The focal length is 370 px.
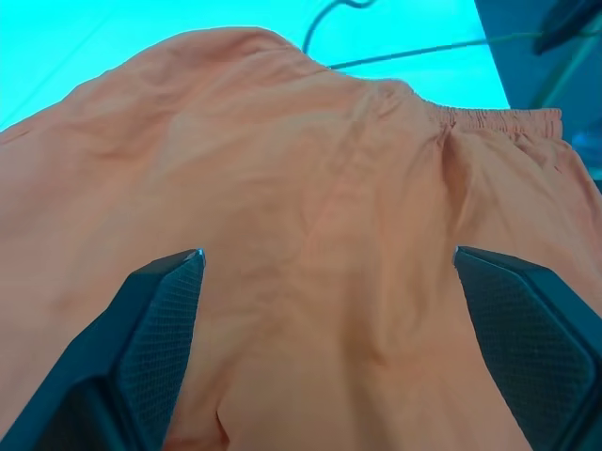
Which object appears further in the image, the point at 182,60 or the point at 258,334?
the point at 182,60

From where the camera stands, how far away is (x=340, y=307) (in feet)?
0.61

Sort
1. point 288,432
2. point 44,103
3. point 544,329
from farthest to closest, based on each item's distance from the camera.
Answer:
point 44,103, point 288,432, point 544,329

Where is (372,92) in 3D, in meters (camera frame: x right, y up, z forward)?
(0.050, 0.094, 0.259)

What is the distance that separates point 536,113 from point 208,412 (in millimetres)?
290

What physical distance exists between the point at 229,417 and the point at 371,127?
0.18m

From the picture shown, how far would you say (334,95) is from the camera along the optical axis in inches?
10.04

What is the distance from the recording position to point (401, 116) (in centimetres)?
24.8

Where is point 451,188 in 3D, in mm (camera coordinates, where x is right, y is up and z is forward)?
(91, 23, 225)

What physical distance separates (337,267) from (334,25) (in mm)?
291

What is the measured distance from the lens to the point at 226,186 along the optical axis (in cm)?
20.2

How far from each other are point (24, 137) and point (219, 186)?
137 mm

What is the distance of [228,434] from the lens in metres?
0.15

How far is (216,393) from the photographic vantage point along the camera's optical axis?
159 mm

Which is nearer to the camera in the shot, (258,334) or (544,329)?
(544,329)

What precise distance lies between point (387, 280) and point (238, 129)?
0.13 metres

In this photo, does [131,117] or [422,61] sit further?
[422,61]

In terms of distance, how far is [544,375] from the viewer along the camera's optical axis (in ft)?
0.22

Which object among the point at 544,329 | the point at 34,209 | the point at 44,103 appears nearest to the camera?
the point at 544,329

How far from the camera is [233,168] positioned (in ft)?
0.68

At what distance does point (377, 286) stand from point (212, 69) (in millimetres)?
188

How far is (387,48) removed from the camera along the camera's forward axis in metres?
0.36

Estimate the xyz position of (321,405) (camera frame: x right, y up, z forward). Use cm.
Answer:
(0.8, -7.7, 15.8)
